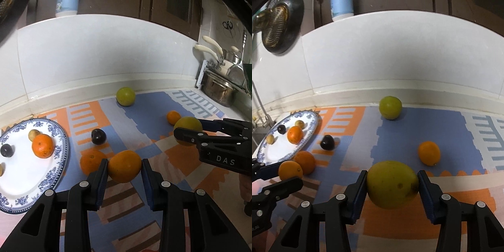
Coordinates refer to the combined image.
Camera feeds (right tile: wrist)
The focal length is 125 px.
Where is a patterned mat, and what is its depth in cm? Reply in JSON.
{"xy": [431, 125], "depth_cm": 24.7}
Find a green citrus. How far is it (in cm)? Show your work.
Location: (390, 107)
Edges: (378, 105), (401, 110)
Apparent size = √((401 - 378)² + (110 - 105)²) = 24 px
Actual size ≈ 4.8 cm
Distance from the camera = focal length · actual size / apparent size = 125 · 4.8 / 24 = 25.0 cm
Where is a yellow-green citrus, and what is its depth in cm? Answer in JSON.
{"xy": [392, 184], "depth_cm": 9.2}
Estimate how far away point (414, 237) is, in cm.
10.8
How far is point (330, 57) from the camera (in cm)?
24.8
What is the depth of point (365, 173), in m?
0.108
